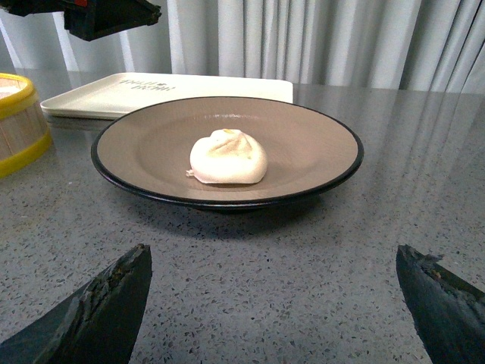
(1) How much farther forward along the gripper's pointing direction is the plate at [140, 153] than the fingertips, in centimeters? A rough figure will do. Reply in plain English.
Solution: Along where the gripper points, the separation between its tips and the plate at [140, 153] is 16 centimeters.
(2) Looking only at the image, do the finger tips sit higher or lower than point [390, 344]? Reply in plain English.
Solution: In the image, the finger tips appear higher than point [390, 344].
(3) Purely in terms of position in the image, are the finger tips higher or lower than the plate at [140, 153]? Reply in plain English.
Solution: In the image, the finger tips appear lower than the plate at [140, 153].
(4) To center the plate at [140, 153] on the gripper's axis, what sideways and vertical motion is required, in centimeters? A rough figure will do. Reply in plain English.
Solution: Aligning the claw with the plate at [140, 153] in the tool frame takes 9 centimeters to the left and 3 centimeters down.
